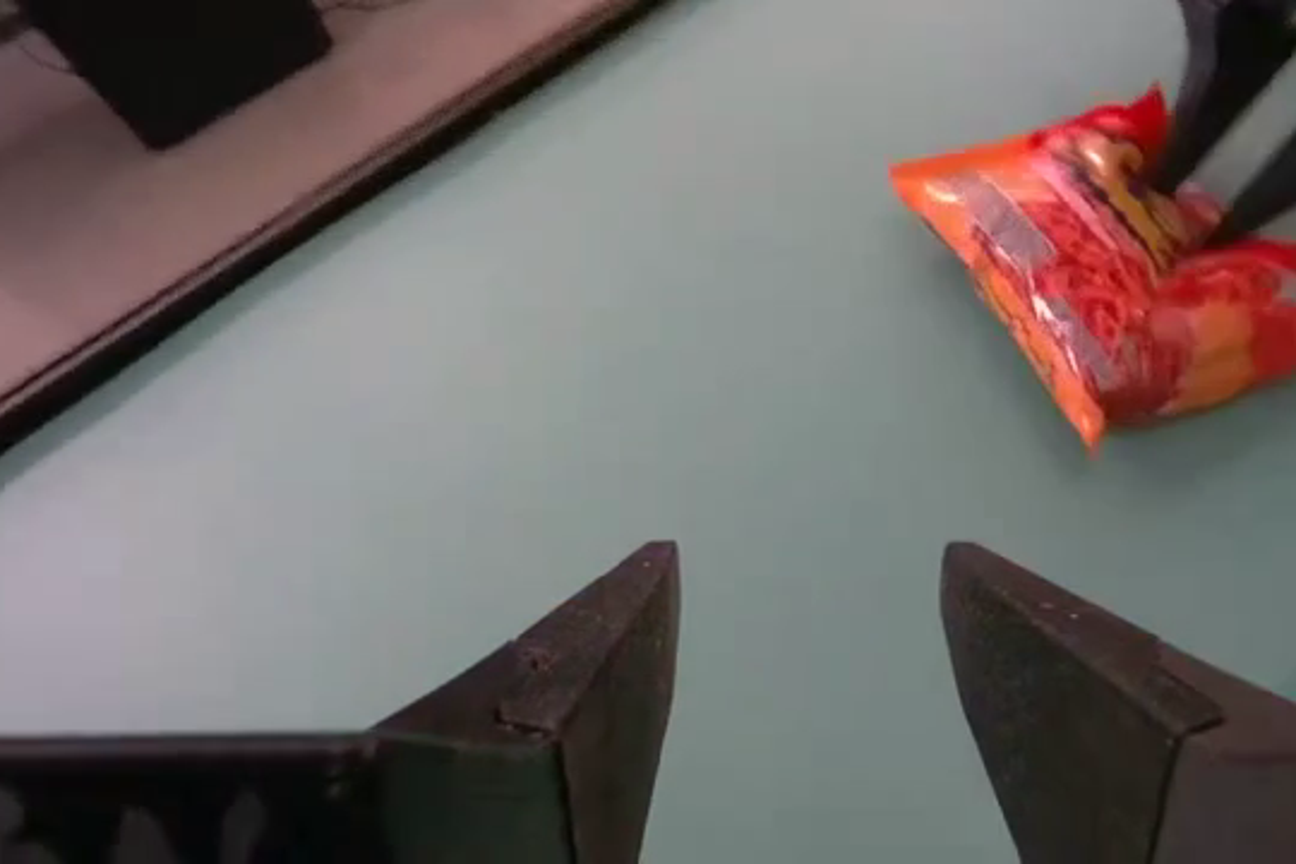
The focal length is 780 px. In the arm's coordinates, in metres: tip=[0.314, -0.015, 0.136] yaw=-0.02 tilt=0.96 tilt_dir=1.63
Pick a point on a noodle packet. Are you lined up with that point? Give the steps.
Noodle packet: at (1158, 325)
Going straight down, the gripper lands at: (830, 791)
Error right in the picture ≈ 0.118 m
Error up in the picture ≈ 0.132 m
Picture right, in the arm's axes = (cos(yaw), sin(yaw)) = (cos(-0.02), sin(-0.02)) = (1.000, -0.020)
Picture up, in the arm's axes = (-sin(yaw), cos(yaw)) = (0.020, 1.000)
Move = error right × picture right + error up × picture up = 0.118 × (1.000, -0.020) + 0.132 × (0.020, 1.000) = (0.121, 0.130) m
Target = tip + move = (0.314, -0.015) + (0.121, 0.130) = (0.435, 0.115) m
Length of the move = √(0.121² + 0.130²) = 0.178 m
Lined up (within 0.02 m)? 0.178 ≥ 0.02, so no
